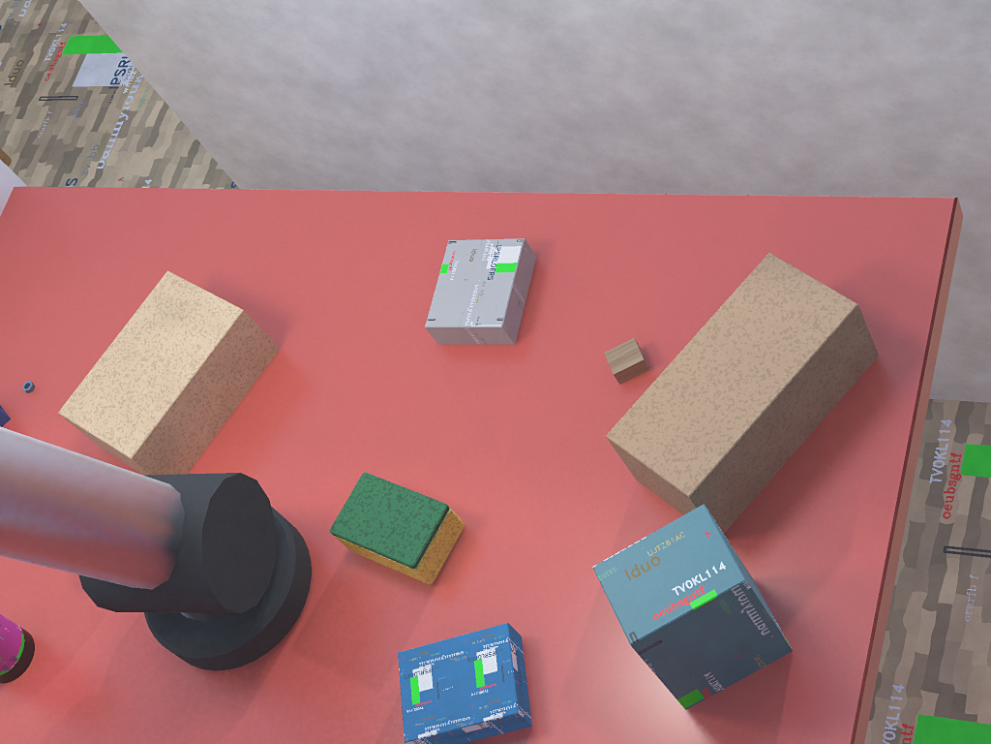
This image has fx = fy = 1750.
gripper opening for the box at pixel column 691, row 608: 8.8 cm
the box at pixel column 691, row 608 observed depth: 111.8 cm
